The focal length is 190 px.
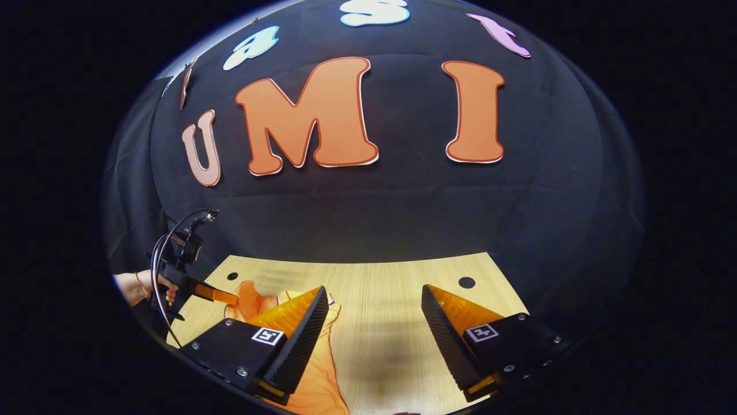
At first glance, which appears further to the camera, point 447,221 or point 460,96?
point 447,221

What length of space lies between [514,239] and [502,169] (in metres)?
0.305

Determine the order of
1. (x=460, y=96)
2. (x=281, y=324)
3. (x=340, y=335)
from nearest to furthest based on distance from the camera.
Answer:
(x=281, y=324), (x=460, y=96), (x=340, y=335)

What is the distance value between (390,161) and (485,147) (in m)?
0.235

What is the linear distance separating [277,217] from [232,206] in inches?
7.87

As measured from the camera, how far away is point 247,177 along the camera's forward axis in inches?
18.11

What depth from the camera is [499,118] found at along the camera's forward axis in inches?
11.74

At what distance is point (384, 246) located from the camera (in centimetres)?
56.2

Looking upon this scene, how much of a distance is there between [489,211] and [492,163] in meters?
0.161

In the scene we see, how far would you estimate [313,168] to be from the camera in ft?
1.418

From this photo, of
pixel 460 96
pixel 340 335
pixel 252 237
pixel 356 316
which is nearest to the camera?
pixel 460 96

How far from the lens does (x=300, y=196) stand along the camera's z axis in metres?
0.483

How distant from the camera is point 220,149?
40.4 cm

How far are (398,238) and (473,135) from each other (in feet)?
1.247

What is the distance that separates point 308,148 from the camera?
15.82 inches

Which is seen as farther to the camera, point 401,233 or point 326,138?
point 401,233

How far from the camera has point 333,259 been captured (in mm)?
619

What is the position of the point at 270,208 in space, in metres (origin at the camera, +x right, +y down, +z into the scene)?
(-0.309, -0.013, 0.518)

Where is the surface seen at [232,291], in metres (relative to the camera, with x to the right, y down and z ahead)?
(-0.497, 0.324, 0.474)

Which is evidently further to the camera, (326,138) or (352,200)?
(352,200)

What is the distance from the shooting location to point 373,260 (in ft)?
1.983

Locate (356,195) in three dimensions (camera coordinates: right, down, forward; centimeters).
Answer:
(-3.4, -5.1, 46.6)

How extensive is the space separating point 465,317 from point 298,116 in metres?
0.480
